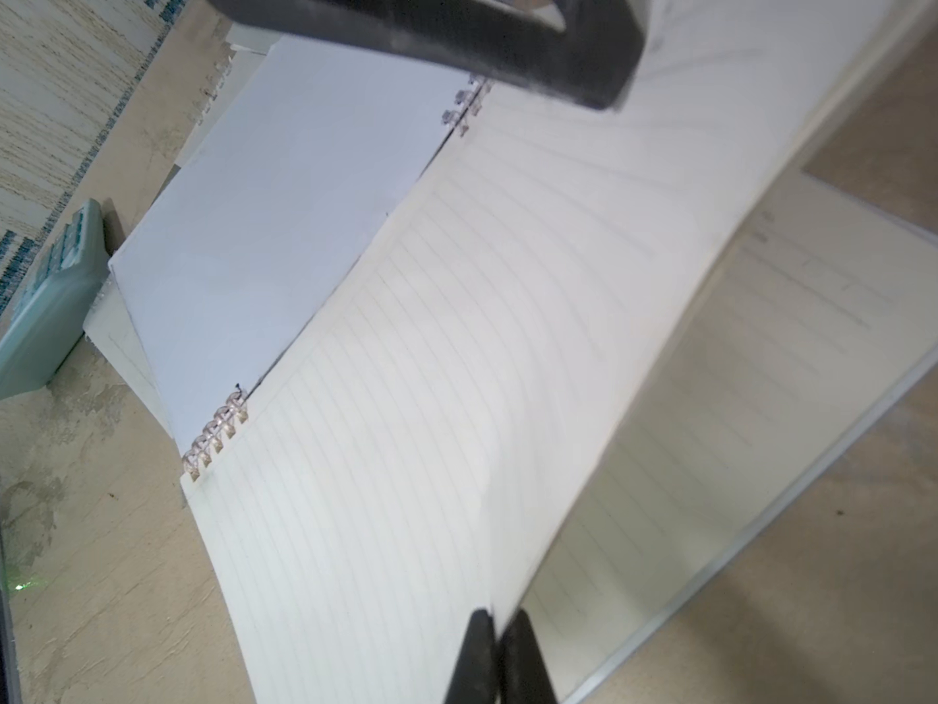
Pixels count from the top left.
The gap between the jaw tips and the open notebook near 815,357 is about 4.4 in.
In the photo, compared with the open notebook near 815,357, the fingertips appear lower.
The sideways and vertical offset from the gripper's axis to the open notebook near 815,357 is 3.5 in to the right and 1.6 in up.
